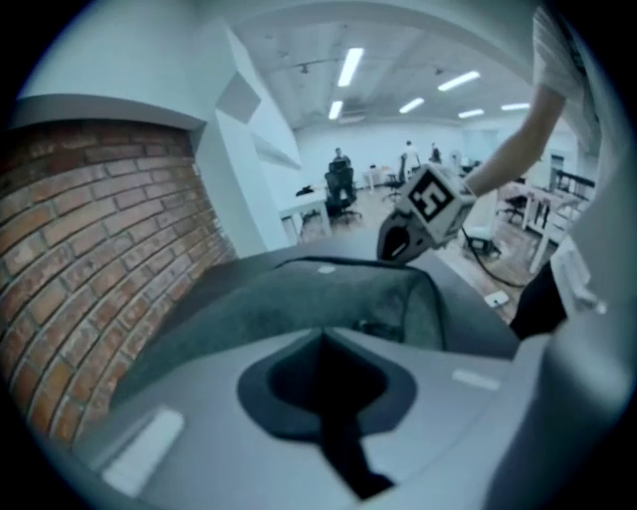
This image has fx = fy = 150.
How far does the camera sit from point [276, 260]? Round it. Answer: about 49 cm
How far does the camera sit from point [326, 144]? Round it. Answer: about 425 cm
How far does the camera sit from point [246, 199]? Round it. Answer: about 70 cm
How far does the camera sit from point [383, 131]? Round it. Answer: about 401 cm
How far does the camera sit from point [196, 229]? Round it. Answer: about 55 cm
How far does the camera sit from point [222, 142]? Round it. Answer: about 54 cm
